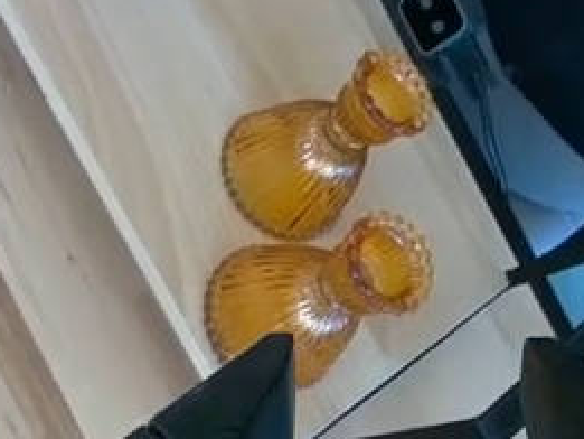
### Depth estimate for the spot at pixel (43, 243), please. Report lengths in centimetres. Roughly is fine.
34 cm.

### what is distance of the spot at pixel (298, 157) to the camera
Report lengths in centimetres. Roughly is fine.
33 cm.

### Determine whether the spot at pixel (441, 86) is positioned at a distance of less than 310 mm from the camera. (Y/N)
N.

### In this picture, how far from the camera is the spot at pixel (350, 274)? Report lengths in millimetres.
265 mm.

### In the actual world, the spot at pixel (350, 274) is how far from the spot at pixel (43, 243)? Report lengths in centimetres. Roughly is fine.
16 cm.

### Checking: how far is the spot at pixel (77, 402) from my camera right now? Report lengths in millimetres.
324 mm.

